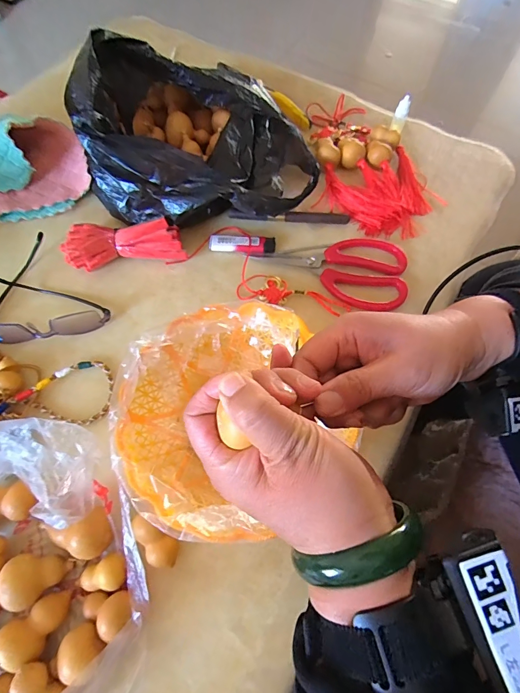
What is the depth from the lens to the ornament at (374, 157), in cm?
50.2
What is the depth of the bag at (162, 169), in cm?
43.6
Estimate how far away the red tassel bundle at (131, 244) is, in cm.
43.1
